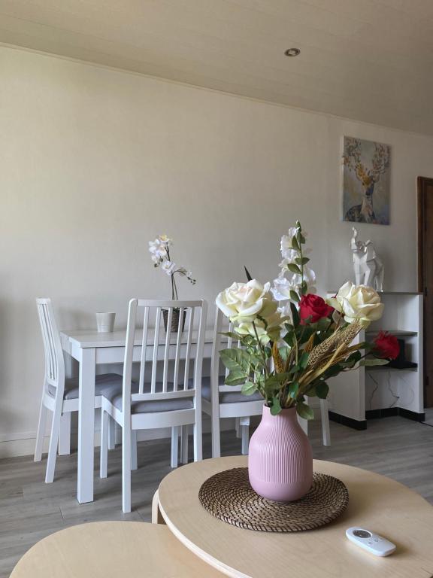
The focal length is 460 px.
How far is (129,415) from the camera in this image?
2.21 metres

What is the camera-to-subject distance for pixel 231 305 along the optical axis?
93 centimetres

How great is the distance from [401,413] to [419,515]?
3183 millimetres

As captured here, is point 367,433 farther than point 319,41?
Yes

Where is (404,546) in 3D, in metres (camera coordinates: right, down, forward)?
(0.37, 0.51, 0.91)

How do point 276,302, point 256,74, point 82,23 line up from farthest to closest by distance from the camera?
point 256,74, point 82,23, point 276,302

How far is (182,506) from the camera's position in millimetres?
1088

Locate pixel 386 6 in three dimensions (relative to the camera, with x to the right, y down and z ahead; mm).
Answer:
(912, -1512, 2479)

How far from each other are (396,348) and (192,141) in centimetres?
282

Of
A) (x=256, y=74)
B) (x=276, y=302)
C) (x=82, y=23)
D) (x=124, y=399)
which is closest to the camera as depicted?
(x=276, y=302)

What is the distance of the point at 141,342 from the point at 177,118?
178 cm

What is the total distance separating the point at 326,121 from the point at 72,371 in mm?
2859

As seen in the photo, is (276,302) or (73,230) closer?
(276,302)

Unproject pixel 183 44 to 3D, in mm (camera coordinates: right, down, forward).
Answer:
(-208, -1518, 2871)

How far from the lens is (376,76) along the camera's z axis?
3.27 metres

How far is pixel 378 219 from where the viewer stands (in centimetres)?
413

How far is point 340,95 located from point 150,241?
1897mm

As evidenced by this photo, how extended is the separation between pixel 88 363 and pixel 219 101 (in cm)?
227

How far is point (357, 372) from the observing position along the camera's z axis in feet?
11.6

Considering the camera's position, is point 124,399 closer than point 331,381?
Yes

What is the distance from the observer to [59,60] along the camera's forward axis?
3029 mm

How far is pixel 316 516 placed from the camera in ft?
3.24

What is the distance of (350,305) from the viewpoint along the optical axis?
0.93 meters
